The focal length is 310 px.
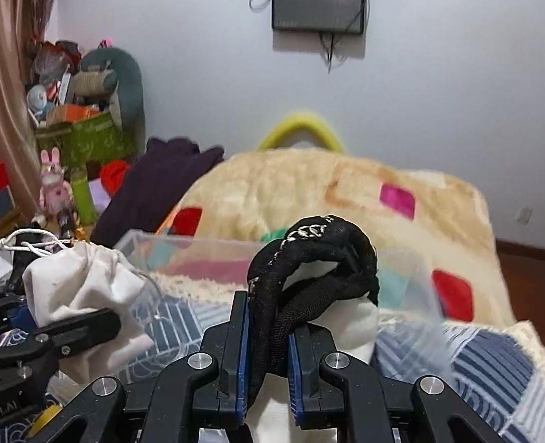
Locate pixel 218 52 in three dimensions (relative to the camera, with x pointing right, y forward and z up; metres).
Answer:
(-0.259, 1.334, 0.833)

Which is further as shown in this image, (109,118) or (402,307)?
(109,118)

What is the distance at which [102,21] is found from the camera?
52.59 inches

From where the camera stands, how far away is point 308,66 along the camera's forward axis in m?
1.275

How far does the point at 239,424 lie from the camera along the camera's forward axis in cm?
6.3

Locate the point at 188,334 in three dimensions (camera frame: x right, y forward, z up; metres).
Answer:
(-0.073, 0.249, -0.098)

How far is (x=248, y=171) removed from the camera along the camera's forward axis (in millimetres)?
721

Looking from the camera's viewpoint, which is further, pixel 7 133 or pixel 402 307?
pixel 7 133

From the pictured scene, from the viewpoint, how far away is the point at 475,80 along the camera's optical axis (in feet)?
3.513

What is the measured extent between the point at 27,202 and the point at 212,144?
1.148 m

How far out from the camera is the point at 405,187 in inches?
26.12

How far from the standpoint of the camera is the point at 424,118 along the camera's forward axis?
4.088 ft

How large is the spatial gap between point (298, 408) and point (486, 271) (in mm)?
602

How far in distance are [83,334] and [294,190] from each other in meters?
0.554

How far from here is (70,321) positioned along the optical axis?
0.403 feet

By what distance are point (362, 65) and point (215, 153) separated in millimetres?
845

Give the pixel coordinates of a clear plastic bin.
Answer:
[192, 253]

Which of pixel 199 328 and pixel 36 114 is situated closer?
pixel 199 328

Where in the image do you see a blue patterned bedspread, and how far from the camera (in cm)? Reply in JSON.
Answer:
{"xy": [491, 375], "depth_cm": 16.8}
